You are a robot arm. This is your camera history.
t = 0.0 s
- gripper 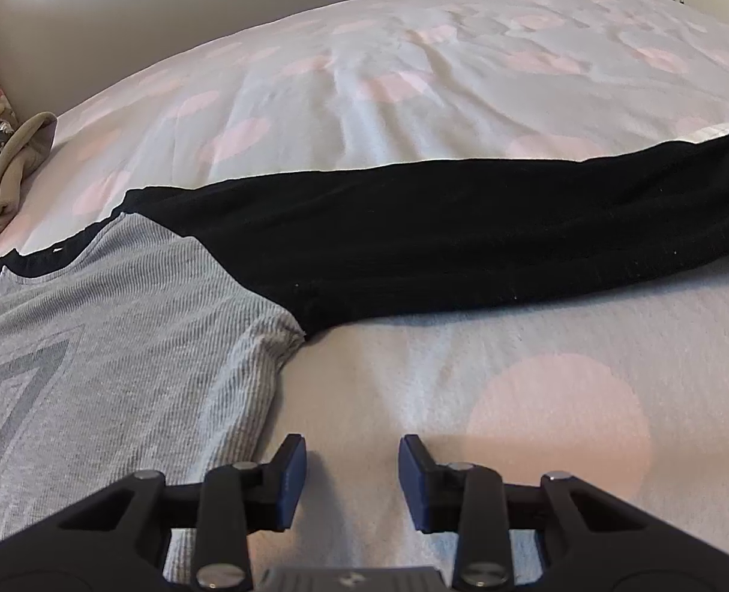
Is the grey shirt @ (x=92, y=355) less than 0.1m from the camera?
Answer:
no
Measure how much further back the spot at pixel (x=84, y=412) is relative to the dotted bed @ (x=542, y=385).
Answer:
0.037m
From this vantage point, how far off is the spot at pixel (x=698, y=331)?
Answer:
0.158m
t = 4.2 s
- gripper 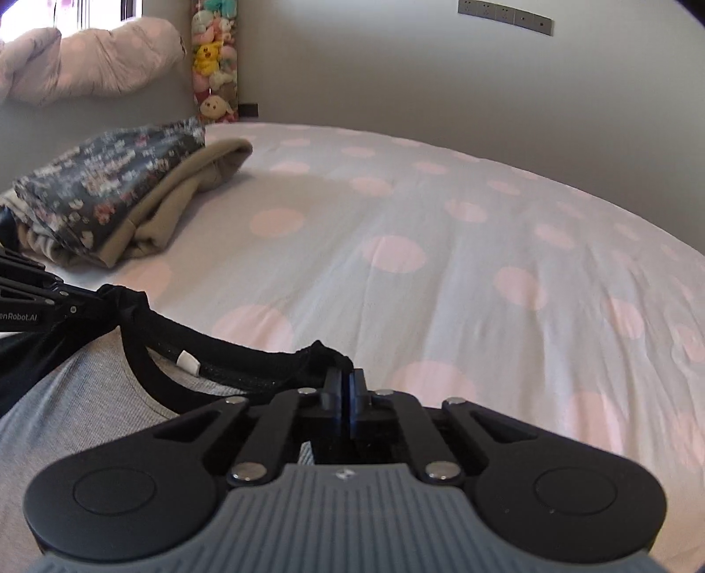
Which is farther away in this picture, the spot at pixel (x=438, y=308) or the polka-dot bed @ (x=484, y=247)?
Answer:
the polka-dot bed @ (x=484, y=247)
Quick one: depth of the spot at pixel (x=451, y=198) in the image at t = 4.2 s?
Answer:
0.493m
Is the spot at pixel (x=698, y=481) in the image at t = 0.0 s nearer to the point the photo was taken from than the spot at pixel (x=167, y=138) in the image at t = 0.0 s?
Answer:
yes
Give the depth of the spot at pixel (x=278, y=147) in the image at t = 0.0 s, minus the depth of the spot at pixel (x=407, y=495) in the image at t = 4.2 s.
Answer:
0.294m
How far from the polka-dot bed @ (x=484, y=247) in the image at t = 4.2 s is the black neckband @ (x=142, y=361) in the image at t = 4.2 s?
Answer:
0.389m
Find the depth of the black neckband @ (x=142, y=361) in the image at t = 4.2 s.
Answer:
0.214m
